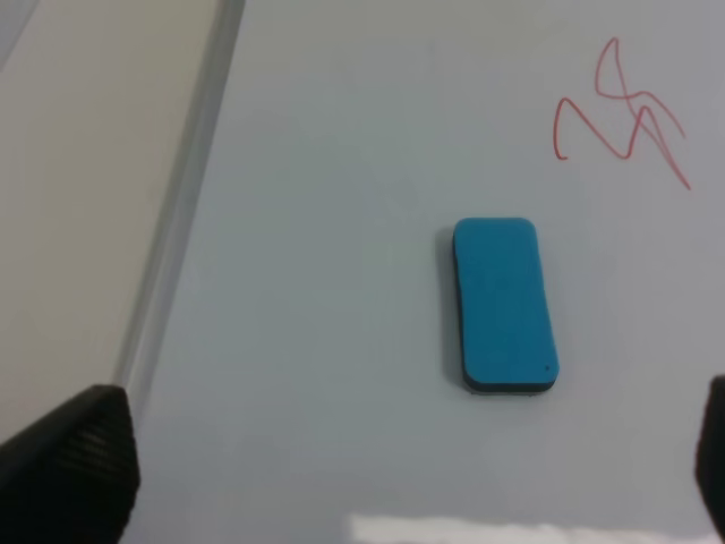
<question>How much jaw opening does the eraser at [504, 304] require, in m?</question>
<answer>About 0.050 m</answer>
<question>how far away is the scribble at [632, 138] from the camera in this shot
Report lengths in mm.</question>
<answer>About 479 mm</answer>
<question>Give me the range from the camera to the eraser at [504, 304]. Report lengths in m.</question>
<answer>About 0.391 m</answer>
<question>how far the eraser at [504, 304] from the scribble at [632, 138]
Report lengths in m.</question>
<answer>About 0.175 m</answer>
